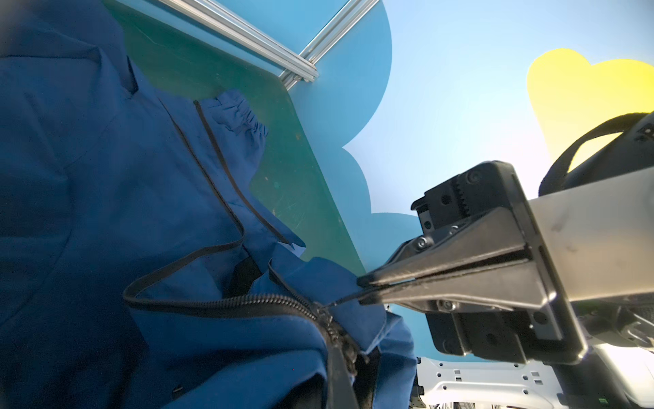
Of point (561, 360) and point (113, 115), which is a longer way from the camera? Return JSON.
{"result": "point (113, 115)"}

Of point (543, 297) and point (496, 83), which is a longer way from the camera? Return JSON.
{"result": "point (496, 83)"}

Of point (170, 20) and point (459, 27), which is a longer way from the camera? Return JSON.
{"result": "point (459, 27)"}

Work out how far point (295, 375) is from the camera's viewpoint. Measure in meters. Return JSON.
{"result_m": 0.075}

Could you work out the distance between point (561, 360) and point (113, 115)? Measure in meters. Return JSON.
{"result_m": 0.376}

